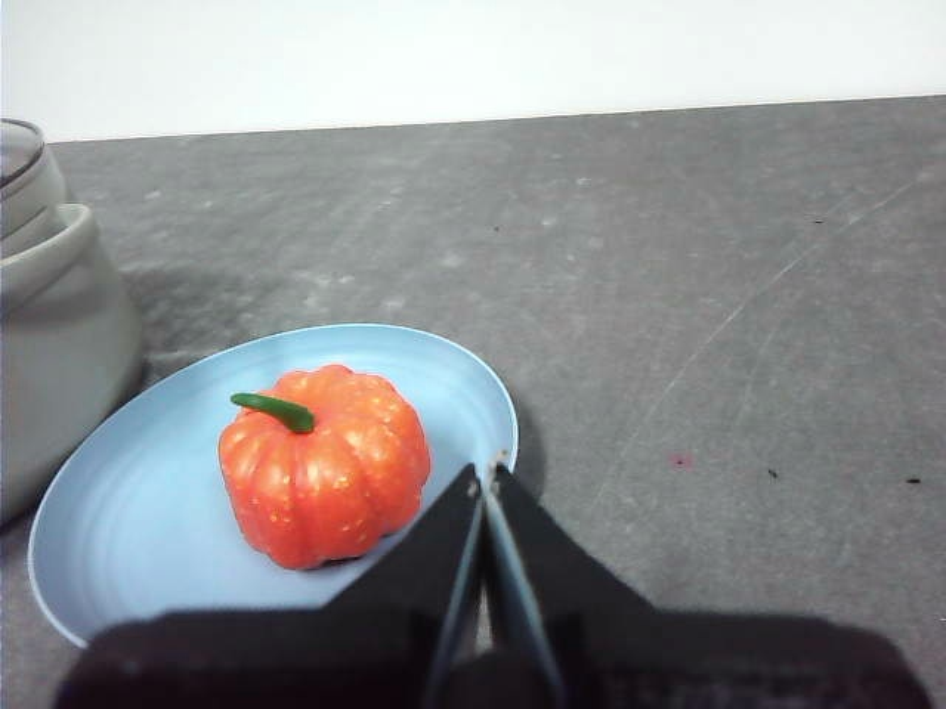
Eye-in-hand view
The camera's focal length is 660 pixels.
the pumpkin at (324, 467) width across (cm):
7.4
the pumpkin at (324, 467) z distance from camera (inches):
9.2
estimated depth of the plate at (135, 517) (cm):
29.3
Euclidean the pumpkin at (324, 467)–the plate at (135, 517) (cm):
11.8
